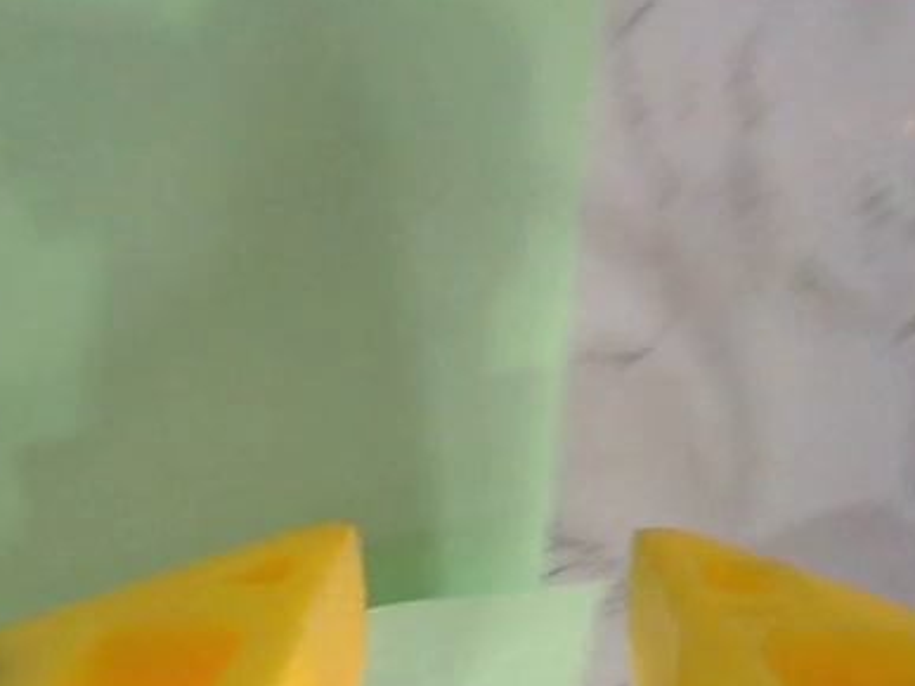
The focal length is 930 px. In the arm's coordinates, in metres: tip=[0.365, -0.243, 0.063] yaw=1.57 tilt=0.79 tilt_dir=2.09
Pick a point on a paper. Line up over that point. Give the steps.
Paper: at (474, 680)
Spot straight below the gripper: (266, 449)
Error right in the image ≈ 0.038 m
Error up in the image ≈ -0.050 m
Image right, in the arm's axes = (cos(yaw), sin(yaw)) = (cos(1.57), sin(1.57)) = (0.001, 1.000)
Image up, in the arm's axes = (-sin(yaw), cos(yaw)) = (-1.000, 0.001)
Move = error right × image right + error up × image up = 0.038 × (0.001, 1.000) + (-0.050) × (-1.000, 0.001) = (0.050, 0.038) m
Goal = tip + move = (0.365, -0.243) + (0.050, 0.038) = (0.415, -0.205) m
Distance to move = √(0.050² + 0.038²) = 0.063 m
Lined up already (within 0.02 m)? 0.063 ≥ 0.02, so no
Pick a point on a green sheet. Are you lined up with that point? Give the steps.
Green sheet: at (258, 126)
Spot straight below the gripper: (266, 449)
Error right in the image ≈ 0.000 m
Error up in the image ≈ 0.046 m
Image right, in the arm's axes = (cos(yaw), sin(yaw)) = (cos(1.57), sin(1.57)) = (0.001, 1.000)
Image up, in the arm's axes = (-sin(yaw), cos(yaw)) = (-1.000, 0.001)
Move = error right × image right + error up × image up = 0.000 × (0.001, 1.000) + 0.046 × (-1.000, 0.001) = (-0.046, 0.000) m
Goal = tip + move = (0.365, -0.243) + (-0.046, 0.000) = (0.319, -0.243) m
Distance to move = √((-0.046)² + 0.000²) = 0.046 m
Lined up (within 0.02 m)? 0.046 ≥ 0.02, so no
